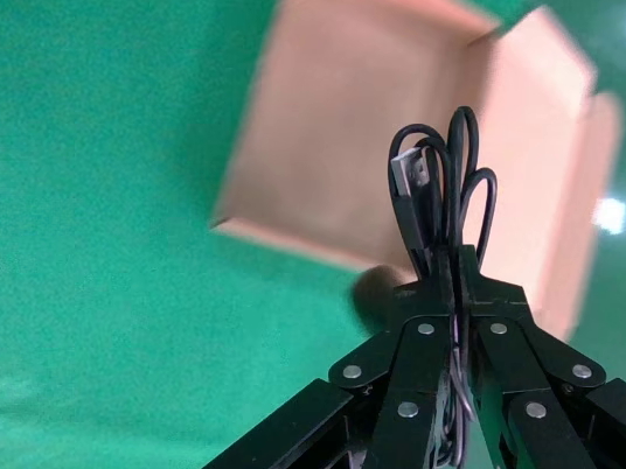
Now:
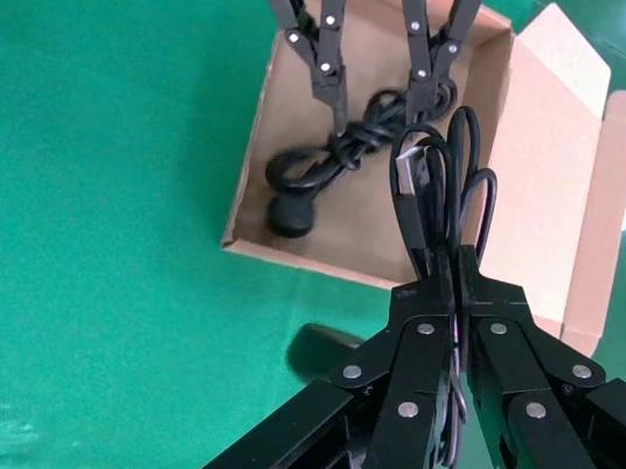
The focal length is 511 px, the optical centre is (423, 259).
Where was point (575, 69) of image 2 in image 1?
[558, 72]
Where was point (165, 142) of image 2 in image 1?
[163, 126]
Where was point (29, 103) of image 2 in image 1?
[37, 83]
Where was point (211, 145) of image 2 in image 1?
[206, 130]
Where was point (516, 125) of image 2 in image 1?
[499, 124]
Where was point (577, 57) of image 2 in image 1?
[561, 61]
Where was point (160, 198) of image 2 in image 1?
[156, 178]
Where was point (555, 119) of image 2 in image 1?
[537, 120]
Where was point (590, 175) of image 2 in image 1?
[569, 175]
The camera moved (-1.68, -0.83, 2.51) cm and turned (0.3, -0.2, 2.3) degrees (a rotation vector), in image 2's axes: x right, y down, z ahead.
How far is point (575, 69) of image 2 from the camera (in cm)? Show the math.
Same point in image 1: (558, 72)
Lens distortion: small
Corrected for the turn = (558, 72) rotated by (-0.3, 0.2, -2.3) degrees = (552, 70)
Shift in x = 552 − 575 = -23 px
Pixels from centre = 552 − 423 = 129 px
Depth = (focal length × move right − pixels from centre × move ahead) / shift = (511 × (-1.68) − 129 × 2.51) / (-23) = (-858.48 − 323.79) / (-23) = -1182.27 / (-23) = 51.4 cm
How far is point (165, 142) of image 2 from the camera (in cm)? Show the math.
Same point in image 1: (163, 126)
Lens distortion: small
Corrected for the turn = (163, 126) rotated by (-0.3, 0.2, -2.3) degrees = (161, 140)
Shift in x = 161 − 165 = -4 px, too small to triangulate
Estimated depth ≈ 35.4 cm
